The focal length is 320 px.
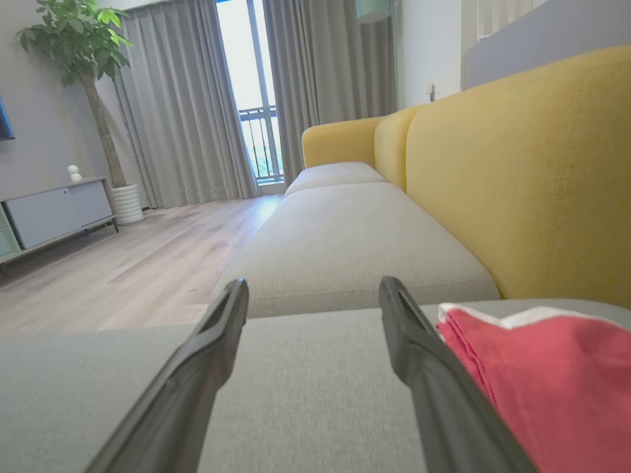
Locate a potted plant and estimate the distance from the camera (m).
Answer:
(85, 46), 2.686 m

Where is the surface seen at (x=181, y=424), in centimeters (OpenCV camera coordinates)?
(-2.6, 3.7, 6.0)

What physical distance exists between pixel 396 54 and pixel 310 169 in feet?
5.377

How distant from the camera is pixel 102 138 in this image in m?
3.027

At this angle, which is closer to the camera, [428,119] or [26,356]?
[26,356]

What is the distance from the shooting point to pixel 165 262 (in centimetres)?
190.4

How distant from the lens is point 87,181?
99.89 inches

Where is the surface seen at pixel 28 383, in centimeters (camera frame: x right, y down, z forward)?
(-32.6, 16.6, 33.7)

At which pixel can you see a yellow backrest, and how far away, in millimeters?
[564,171], 467 millimeters

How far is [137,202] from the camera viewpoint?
3169mm

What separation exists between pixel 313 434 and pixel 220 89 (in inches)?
150.24

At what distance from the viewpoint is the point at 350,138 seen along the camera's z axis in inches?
105.75

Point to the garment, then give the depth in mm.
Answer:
(578, 382), 176 mm

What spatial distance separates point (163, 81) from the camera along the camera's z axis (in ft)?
11.510

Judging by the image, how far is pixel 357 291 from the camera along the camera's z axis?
57.1 centimetres

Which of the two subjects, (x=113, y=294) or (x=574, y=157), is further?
(x=113, y=294)

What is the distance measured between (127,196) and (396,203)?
2.887 meters

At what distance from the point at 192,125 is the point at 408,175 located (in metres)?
2.916

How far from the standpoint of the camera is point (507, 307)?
0.417m

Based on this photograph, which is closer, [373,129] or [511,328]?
[511,328]
